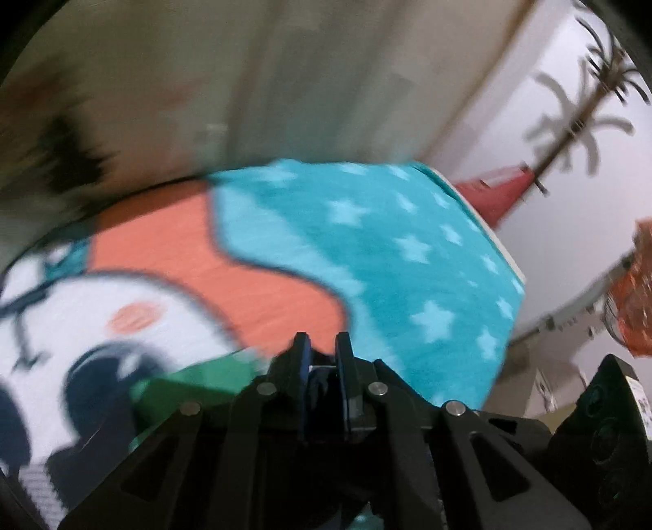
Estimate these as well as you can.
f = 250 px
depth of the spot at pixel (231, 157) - 28 cm
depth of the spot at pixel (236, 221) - 24 cm
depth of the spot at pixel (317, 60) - 23 cm
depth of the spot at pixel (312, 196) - 30 cm
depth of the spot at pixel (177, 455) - 4 cm
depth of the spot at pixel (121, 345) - 14 cm
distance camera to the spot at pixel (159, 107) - 13 cm
